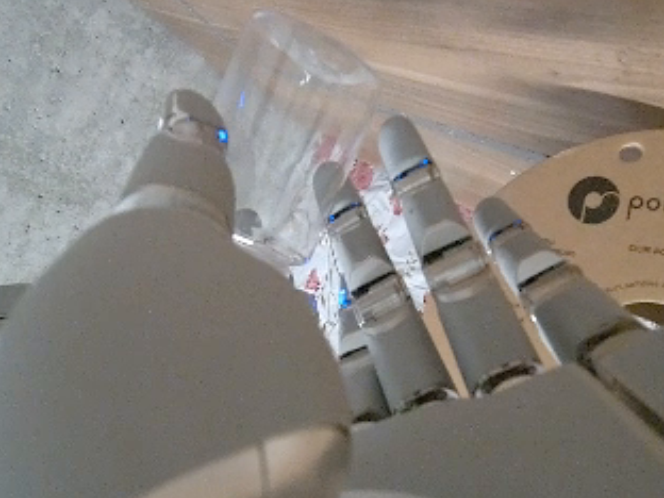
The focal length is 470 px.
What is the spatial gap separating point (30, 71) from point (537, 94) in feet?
2.252

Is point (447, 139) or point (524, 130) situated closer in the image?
point (524, 130)

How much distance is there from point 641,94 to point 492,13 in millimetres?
75

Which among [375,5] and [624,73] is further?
[375,5]

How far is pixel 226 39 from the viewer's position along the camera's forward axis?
22.76 inches

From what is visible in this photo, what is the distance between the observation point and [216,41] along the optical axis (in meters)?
0.619

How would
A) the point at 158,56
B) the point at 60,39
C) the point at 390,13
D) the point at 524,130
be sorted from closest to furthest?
the point at 390,13 < the point at 524,130 < the point at 60,39 < the point at 158,56

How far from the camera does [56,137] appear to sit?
0.725 meters

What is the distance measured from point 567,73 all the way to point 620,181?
5.8 centimetres

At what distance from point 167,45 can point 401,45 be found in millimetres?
583

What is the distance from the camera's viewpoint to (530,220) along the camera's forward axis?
0.229m

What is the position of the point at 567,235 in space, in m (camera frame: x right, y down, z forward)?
(0.108, -0.005, 0.220)

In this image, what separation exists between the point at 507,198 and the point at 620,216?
48 mm

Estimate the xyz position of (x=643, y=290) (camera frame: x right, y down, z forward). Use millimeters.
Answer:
(134, 17, 204)

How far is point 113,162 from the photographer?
2.587ft

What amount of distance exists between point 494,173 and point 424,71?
0.494 feet

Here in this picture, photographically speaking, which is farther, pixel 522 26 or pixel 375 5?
pixel 375 5

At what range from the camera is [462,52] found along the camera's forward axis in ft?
0.918

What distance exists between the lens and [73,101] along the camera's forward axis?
28.47 inches

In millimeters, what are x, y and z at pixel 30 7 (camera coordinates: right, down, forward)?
(-403, -293, 656)

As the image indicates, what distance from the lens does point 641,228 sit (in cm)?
20.9

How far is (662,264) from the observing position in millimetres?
203

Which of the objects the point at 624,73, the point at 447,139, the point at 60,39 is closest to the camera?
the point at 624,73
